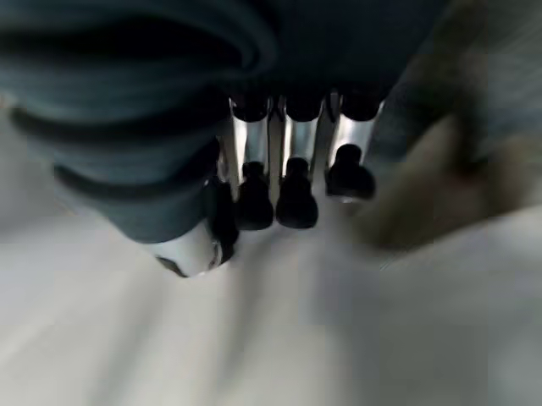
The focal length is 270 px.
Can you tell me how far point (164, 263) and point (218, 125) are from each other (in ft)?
0.273

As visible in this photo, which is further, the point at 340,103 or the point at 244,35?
the point at 340,103

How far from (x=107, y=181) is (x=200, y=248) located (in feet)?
0.217

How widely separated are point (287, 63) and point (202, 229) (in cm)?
6.6

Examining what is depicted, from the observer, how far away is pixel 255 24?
5.2cm

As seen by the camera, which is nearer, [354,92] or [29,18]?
[29,18]

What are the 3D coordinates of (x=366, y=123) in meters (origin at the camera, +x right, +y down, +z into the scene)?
(0.040, -0.034, 0.099)

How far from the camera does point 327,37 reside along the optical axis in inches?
2.60

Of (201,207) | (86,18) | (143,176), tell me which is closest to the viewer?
(86,18)

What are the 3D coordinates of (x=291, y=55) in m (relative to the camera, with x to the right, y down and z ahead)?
(0.009, -0.042, 0.069)

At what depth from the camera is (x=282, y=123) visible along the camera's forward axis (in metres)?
0.104

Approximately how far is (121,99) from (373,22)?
0.197 ft

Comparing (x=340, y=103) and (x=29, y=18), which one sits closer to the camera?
(x=29, y=18)

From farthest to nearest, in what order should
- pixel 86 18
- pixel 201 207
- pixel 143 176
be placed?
pixel 201 207
pixel 143 176
pixel 86 18

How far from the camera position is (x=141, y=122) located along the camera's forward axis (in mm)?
52

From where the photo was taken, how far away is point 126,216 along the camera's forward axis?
0.069m

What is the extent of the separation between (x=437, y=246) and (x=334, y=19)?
12.7cm

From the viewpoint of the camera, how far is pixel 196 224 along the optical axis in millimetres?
100

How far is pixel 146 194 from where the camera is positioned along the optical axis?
6.5 cm

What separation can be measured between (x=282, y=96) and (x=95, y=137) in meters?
0.059

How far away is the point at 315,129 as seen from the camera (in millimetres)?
108

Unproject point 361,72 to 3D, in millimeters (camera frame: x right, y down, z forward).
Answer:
(31, -44, 81)

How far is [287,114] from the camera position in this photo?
98mm
